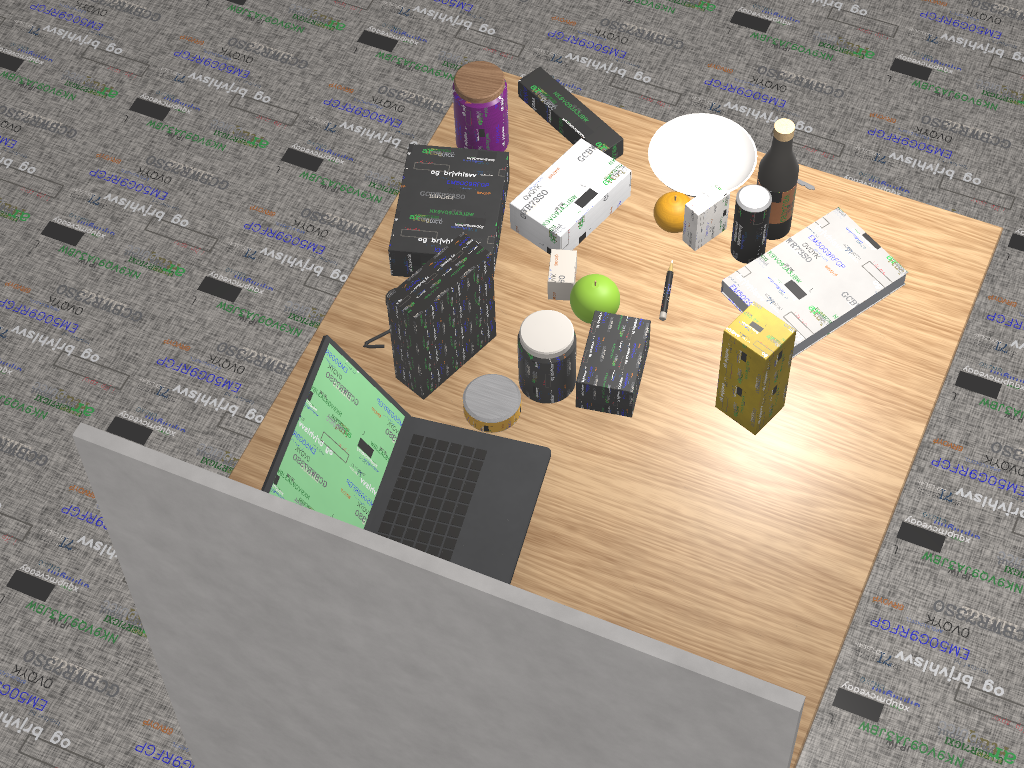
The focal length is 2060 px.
Question: Depth estimate for the spot at (432,469), please.
Options: 16.2 ft | 9.7 ft
Answer: 9.7 ft

Question: So how far away from us is the box near (706,216) in this picture?
Options: 5.9 ft | 10.2 ft | 30.6 ft | 17.7 ft
Answer: 10.2 ft

Question: Depth reading at the can near (492,403)?
Options: 36.7 ft | 9.8 ft | 18.9 ft
Answer: 9.8 ft

Question: Say whether the spot at (786,168) sits closer to the lens than the spot at (799,153) does.
Options: Yes | No
Answer: Yes

Question: What is the distance between the camera and the spot at (345,712)?
Options: 5.0 ft | 2.7 ft | 1.5 ft | 9.2 ft
Answer: 9.2 ft

